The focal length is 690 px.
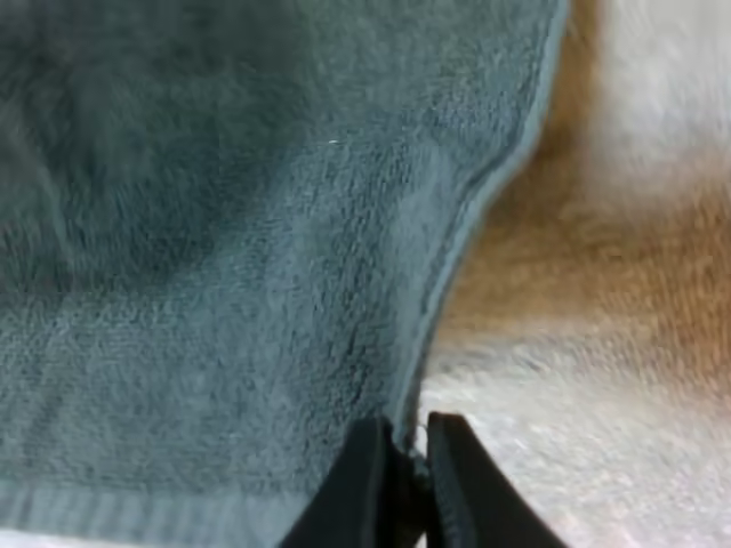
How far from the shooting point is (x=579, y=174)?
8.15 inches

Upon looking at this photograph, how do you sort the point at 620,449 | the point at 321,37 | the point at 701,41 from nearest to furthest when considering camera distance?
the point at 321,37
the point at 701,41
the point at 620,449

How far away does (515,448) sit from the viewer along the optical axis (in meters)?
0.23

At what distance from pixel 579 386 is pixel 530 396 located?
16 millimetres

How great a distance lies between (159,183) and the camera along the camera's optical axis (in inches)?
6.76

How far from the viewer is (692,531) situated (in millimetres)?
211

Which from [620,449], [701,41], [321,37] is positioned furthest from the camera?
[620,449]

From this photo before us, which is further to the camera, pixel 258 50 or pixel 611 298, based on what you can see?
pixel 611 298

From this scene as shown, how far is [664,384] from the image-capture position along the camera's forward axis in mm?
208

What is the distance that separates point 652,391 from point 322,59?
13.6 cm

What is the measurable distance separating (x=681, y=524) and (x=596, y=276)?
0.08 meters

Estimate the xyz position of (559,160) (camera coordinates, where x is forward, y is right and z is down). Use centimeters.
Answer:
(20.5, 5.4, -3.7)

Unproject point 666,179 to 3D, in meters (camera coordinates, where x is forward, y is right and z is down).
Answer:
(0.199, 0.083, -0.030)

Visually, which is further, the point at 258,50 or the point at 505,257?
the point at 505,257

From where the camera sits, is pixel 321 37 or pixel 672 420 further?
pixel 672 420

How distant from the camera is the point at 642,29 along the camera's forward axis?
0.637ft

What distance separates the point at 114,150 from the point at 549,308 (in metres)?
0.13

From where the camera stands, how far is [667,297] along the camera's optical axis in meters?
0.20

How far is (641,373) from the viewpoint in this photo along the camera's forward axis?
0.688 ft

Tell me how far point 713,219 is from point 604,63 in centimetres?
5.4

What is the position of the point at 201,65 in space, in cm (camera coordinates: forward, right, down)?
(16.4, -4.0, -5.1)

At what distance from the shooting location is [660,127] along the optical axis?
0.645ft

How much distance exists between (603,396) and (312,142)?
0.12 meters
